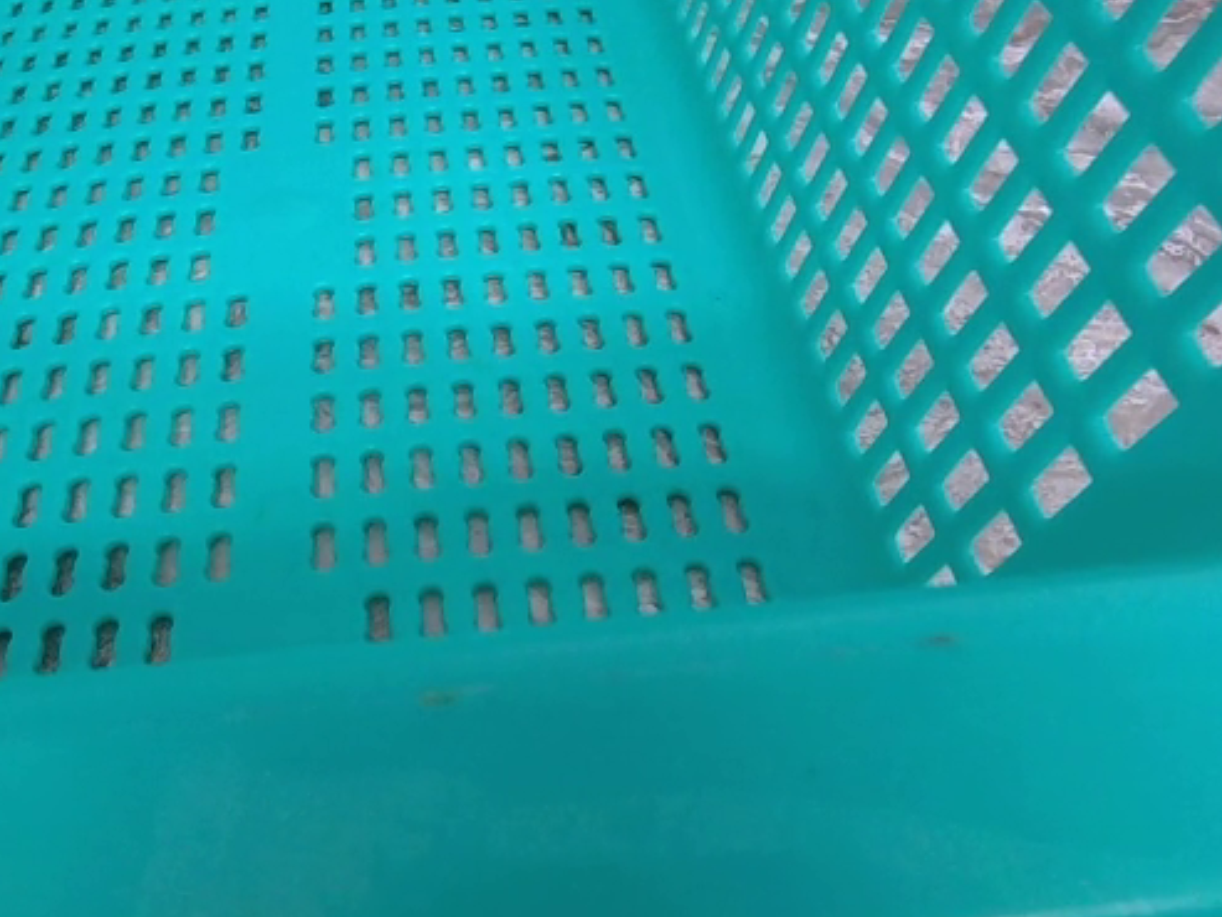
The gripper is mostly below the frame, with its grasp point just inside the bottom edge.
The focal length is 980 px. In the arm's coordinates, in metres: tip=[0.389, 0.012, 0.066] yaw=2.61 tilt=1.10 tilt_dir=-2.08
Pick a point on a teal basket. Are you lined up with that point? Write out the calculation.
Teal basket: pixel (373, 434)
Where the gripper would land, going straight down: (494, 875)
Offset right in the picture ≈ -0.024 m
Offset up in the picture ≈ 0.094 m
Picture right, in the arm's axes = (cos(yaw), sin(yaw)) = (cos(2.61), sin(2.61)) = (-0.862, 0.507)
Picture up, in the arm's axes = (-sin(yaw), cos(yaw)) = (-0.507, -0.862)
Move = offset right × picture right + offset up × picture up = -0.024 × (-0.862, 0.507) + 0.094 × (-0.507, -0.862) = (-0.027, -0.093) m
Goal = tip + move = (0.389, 0.012) + (-0.027, -0.093) = (0.362, -0.081) m
Distance to move = √((-0.027)² + (-0.093)²) = 0.097 m
Lined up (within 0.02 m)? 0.097 ≥ 0.02, so no
